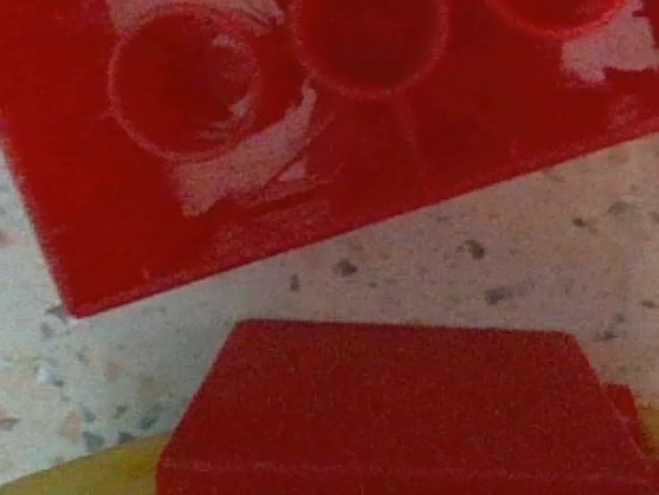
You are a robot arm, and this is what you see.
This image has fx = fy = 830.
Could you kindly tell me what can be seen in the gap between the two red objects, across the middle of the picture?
It is a pale, speckled surface that looks like terrazzo.
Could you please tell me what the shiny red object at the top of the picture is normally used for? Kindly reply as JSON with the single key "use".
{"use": "joining with matching pieces to build toy models"}
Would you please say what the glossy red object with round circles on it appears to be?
It appears to be a toy building brick.
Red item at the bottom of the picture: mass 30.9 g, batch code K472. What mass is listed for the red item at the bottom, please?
The listed mass of the red item at the bottom is 30.9 g.
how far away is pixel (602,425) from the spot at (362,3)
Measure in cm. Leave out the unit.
4.2
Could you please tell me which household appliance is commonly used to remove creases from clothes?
An iron
